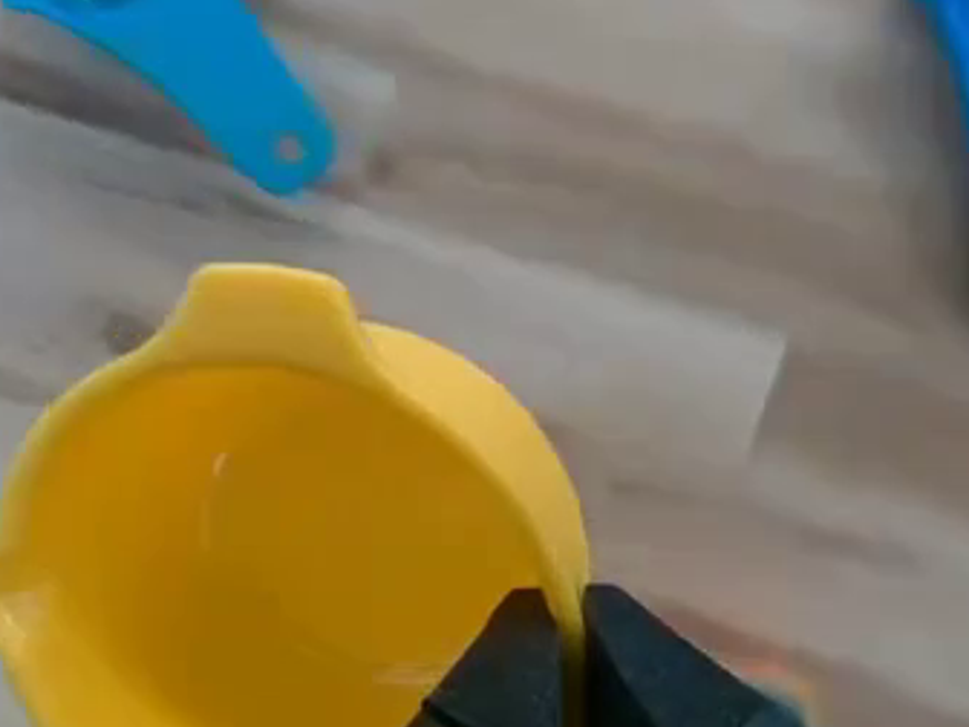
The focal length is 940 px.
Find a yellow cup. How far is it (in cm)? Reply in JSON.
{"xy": [286, 503], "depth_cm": 13.7}
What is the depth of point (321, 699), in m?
0.14
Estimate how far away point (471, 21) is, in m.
0.30
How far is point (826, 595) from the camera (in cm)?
28.6
